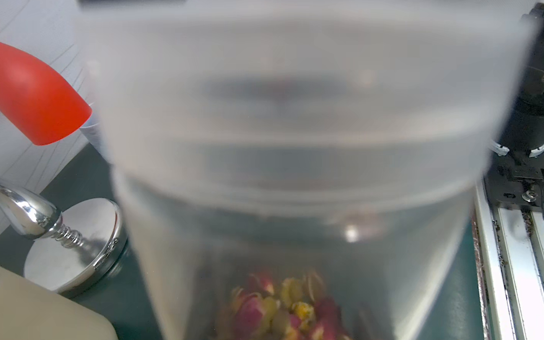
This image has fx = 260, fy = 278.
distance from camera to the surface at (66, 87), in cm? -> Around 35cm.
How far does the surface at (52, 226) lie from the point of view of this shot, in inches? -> Depth: 13in.
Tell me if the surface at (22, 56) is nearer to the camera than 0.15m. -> No.
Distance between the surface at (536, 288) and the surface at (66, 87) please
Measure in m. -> I'd say 0.58m.
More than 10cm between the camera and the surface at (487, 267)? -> Yes.
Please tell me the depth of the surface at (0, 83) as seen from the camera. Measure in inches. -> I'd estimate 12in.
